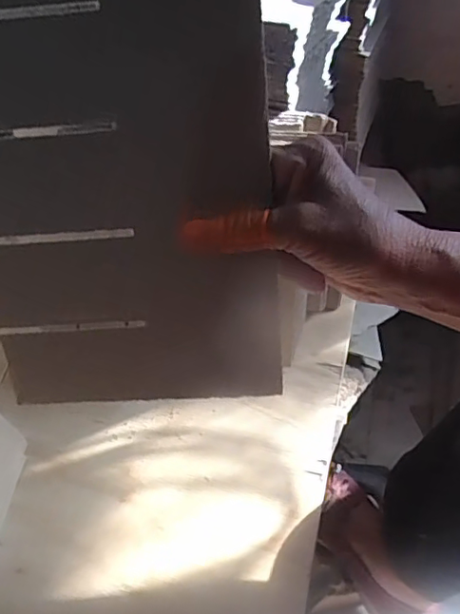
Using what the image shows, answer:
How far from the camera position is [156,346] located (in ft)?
1.106

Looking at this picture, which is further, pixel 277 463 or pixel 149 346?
pixel 277 463

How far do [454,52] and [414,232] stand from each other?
0.654m

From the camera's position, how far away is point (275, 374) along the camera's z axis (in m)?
0.342

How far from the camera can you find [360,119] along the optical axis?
0.671 metres

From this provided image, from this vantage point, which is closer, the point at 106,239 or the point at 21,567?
the point at 106,239

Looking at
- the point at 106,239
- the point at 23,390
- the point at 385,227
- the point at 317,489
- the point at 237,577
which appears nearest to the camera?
the point at 385,227

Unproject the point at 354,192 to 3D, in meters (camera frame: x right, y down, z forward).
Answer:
(0.063, -0.059, 0.278)

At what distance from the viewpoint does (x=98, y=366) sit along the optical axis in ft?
1.125

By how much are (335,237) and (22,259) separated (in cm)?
17.9

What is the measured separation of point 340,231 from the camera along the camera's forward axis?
27.3cm

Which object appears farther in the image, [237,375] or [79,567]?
[79,567]

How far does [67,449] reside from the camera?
50.1 centimetres

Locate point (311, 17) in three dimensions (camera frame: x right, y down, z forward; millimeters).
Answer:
(72, -255, 474)

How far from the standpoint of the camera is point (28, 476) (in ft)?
1.579

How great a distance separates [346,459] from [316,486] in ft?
1.235

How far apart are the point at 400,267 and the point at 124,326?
16.3 cm

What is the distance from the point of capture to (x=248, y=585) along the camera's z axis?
40.8 centimetres

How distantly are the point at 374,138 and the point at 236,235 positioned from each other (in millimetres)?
703

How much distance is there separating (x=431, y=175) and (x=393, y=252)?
739 millimetres

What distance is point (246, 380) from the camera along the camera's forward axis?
0.344m

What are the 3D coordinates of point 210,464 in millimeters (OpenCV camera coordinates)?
(-16, 134, 477)

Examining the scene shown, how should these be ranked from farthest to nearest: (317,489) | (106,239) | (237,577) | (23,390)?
(317,489)
(237,577)
(23,390)
(106,239)
